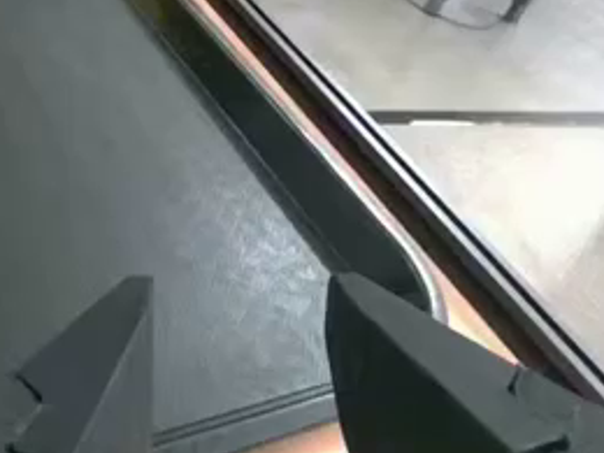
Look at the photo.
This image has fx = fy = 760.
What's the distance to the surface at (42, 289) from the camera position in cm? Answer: ~27.1 centimetres
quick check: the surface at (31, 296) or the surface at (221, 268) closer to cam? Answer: the surface at (31, 296)
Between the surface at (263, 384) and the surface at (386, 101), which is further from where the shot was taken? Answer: the surface at (386, 101)
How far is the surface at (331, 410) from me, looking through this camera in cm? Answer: ~27.4 centimetres
